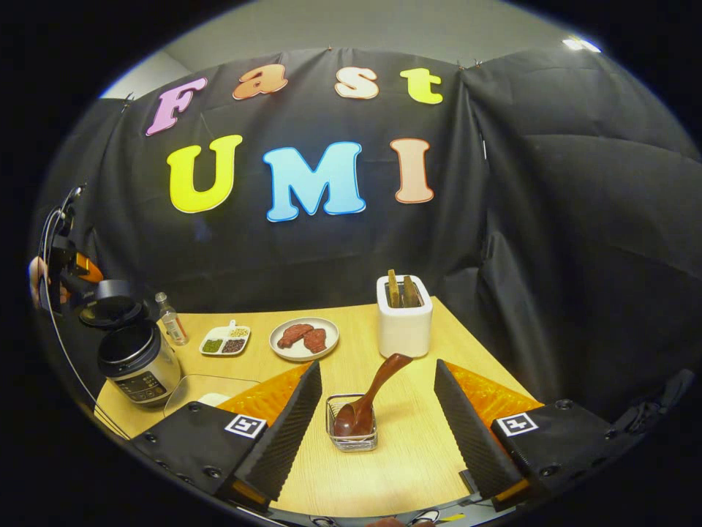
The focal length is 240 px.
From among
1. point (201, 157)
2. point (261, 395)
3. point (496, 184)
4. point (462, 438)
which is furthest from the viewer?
point (496, 184)

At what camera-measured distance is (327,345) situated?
0.581 metres

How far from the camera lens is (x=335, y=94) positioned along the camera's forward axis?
2.284 ft

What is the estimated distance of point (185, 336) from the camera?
23.04 inches

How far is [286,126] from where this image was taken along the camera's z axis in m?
0.700

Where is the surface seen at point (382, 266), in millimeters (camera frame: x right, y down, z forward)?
(119, 14, 896)

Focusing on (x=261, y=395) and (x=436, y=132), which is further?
(x=436, y=132)

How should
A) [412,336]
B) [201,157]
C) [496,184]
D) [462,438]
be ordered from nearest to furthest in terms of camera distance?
[462,438] → [412,336] → [201,157] → [496,184]

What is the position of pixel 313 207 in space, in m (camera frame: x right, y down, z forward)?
(-0.135, -0.221, 0.794)

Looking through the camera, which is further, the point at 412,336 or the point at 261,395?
the point at 412,336

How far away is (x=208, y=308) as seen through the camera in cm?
81.1

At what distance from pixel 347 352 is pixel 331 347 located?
0.044 meters

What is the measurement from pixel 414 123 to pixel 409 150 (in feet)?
0.514

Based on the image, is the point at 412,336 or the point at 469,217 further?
the point at 469,217

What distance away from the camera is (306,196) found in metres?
0.780

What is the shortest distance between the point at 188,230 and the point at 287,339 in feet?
1.946

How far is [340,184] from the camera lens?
31.21 inches

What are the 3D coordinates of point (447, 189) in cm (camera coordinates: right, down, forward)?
(38.9, -35.3, 86.6)

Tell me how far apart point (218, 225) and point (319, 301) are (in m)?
0.499

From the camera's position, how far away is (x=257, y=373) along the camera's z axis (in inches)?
19.02

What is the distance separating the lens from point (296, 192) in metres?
0.770

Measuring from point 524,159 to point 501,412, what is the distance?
37.57 inches

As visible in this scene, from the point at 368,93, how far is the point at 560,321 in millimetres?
1241
